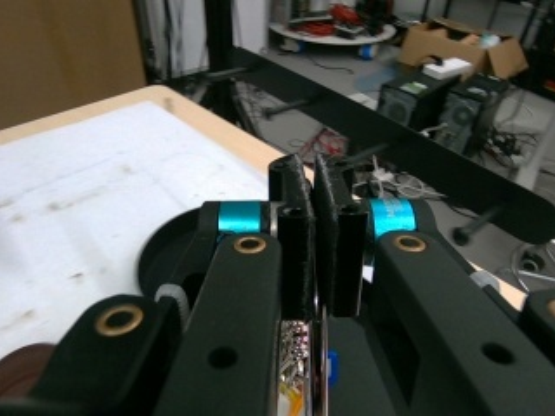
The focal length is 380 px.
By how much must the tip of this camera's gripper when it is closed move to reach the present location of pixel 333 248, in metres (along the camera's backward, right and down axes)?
(0.026, 0.004, 0.003)

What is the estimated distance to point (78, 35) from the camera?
164.2 centimetres

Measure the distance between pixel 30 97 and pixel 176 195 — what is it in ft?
5.32

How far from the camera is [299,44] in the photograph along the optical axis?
270.7 cm

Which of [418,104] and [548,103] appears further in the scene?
[548,103]

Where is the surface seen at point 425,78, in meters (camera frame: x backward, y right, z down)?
(-1.524, 0.602, -0.525)

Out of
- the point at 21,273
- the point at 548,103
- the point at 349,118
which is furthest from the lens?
the point at 548,103

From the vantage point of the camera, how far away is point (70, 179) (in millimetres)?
474

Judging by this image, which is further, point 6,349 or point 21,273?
point 21,273

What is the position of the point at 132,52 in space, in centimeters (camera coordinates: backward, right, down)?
(-181.8, -70.1, -75.3)

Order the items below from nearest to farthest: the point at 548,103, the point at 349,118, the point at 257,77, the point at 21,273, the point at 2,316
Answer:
the point at 349,118 < the point at 257,77 < the point at 2,316 < the point at 21,273 < the point at 548,103

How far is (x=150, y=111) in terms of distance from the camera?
61.8 cm

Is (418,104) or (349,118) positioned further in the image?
(418,104)

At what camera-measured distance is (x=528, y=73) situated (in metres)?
2.36

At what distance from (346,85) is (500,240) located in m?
1.33

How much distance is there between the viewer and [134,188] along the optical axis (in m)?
0.47

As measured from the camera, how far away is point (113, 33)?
172.4cm

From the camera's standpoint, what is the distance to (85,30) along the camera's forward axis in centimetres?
164.6

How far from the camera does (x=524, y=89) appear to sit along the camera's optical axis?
94.56 inches

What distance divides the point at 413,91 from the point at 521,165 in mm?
610

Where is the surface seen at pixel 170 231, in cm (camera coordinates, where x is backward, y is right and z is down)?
(-38.2, -10.8, 2.4)

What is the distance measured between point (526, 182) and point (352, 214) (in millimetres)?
1747

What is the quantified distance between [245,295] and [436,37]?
8.340 ft

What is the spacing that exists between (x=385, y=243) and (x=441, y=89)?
1622mm

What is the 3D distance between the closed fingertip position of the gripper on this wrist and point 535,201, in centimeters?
12.2

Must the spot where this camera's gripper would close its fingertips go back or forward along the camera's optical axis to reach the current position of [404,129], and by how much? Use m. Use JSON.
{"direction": "forward", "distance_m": 0.097}

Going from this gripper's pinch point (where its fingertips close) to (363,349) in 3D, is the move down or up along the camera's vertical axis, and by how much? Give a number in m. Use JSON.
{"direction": "down", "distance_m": 0.111}
